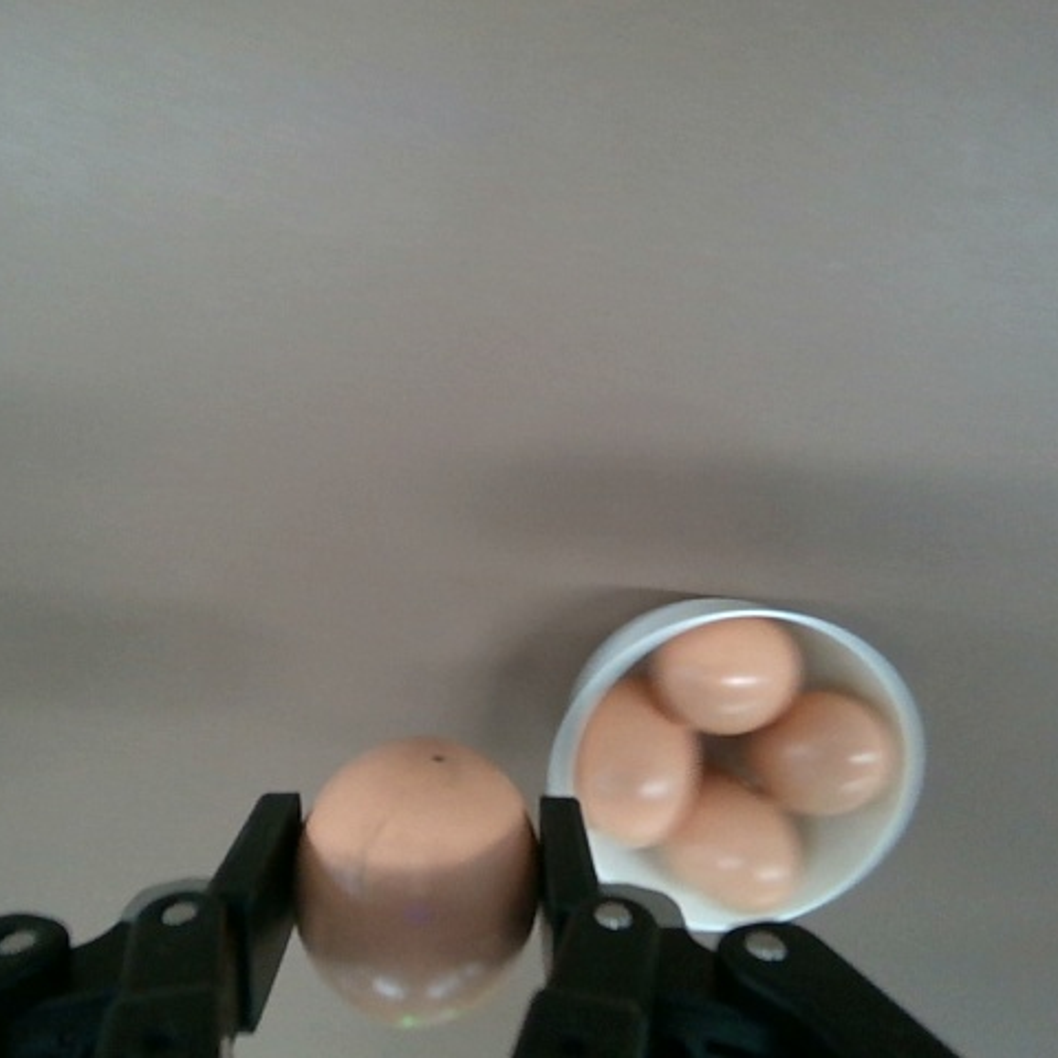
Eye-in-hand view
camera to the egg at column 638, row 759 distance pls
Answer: 27.5cm
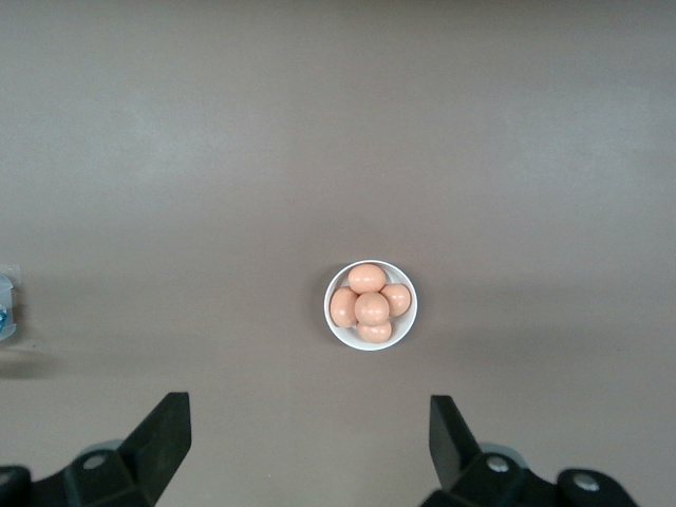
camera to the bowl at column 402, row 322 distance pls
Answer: 53.2cm
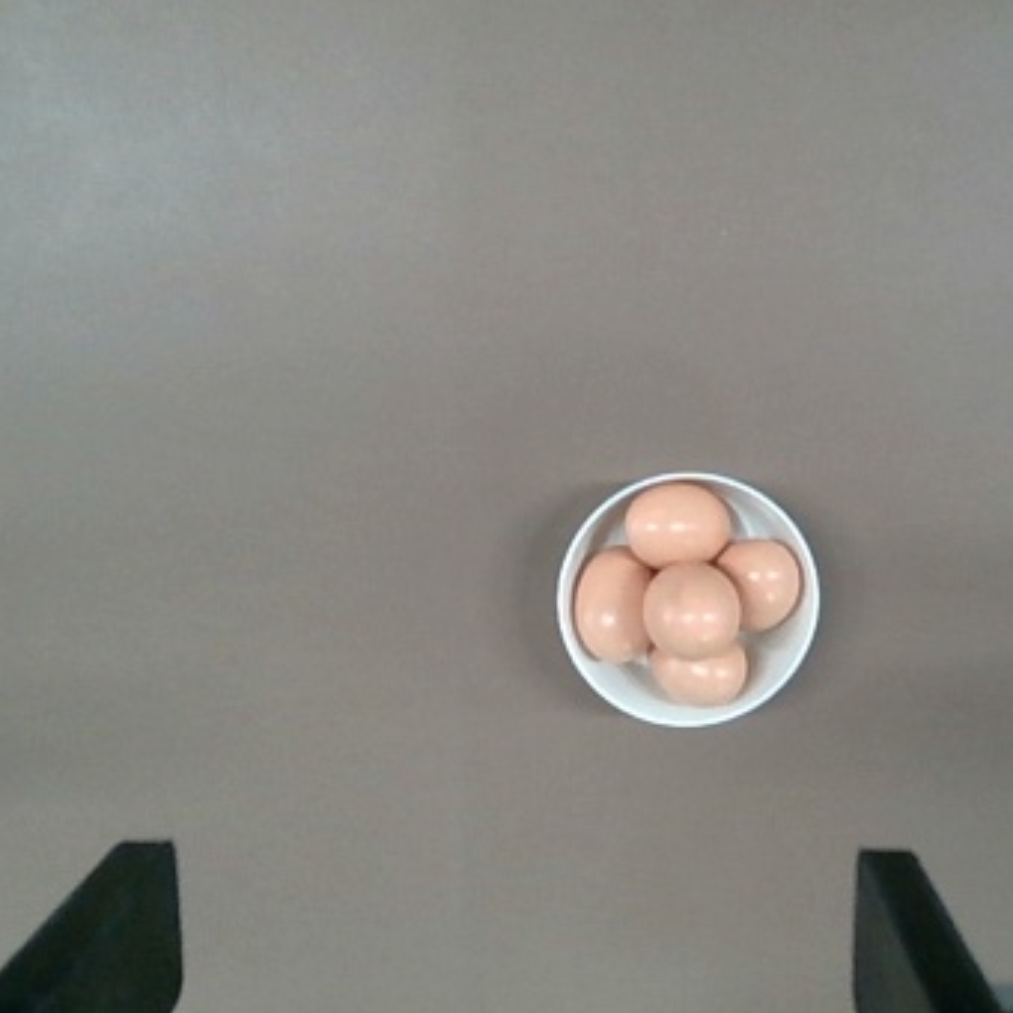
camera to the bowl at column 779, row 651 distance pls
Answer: 53.3cm
